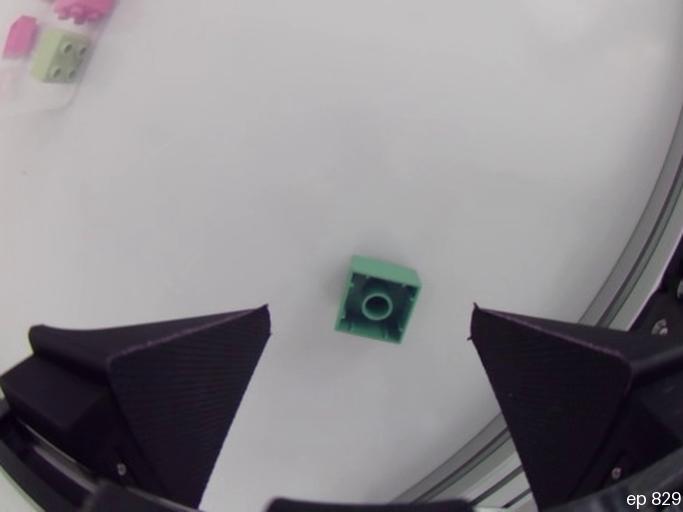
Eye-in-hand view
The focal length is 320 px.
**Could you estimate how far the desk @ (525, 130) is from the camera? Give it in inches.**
5.1

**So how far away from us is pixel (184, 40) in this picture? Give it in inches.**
5.0

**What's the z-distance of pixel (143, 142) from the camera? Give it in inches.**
5.7

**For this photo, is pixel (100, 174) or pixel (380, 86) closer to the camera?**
pixel (380, 86)

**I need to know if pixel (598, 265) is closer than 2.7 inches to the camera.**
no

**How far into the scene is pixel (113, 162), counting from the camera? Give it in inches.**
5.9

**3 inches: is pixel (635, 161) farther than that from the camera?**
yes

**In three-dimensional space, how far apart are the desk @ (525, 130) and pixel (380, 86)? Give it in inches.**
2.9

